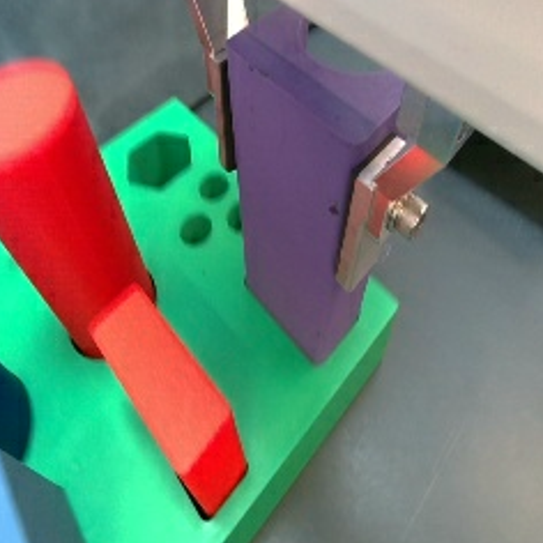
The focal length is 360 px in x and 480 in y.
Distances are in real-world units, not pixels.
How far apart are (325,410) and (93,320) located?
0.12m

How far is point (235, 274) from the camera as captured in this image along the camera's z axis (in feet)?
0.73

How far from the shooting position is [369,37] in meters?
0.07

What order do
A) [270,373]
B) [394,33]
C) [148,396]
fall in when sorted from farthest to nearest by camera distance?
1. [270,373]
2. [148,396]
3. [394,33]

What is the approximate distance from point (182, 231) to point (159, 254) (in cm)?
2.2

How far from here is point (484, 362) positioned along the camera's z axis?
0.785 feet

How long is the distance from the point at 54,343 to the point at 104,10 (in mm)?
254

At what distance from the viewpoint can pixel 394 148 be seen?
11.3 cm

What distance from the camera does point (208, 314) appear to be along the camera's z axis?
0.21 m

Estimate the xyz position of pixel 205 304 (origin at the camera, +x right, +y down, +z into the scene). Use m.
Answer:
(-0.039, 0.015, 0.213)

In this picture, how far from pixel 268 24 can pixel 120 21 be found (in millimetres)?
275

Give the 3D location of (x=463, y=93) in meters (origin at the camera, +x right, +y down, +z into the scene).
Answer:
(0.033, -0.023, 0.062)

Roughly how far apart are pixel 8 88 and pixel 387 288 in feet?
0.79

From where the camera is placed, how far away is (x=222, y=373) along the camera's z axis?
0.630 feet

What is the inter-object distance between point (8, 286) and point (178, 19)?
0.844 ft

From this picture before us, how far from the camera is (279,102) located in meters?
0.12

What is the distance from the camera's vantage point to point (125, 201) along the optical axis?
0.26 metres

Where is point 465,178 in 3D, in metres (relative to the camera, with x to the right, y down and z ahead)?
(0.173, -0.062, 0.319)

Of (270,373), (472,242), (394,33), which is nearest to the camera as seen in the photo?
(394,33)

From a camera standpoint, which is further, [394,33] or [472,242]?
[472,242]

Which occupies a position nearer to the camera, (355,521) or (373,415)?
(355,521)

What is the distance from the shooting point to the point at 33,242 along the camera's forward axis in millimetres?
139

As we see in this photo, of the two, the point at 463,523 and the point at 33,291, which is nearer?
the point at 463,523
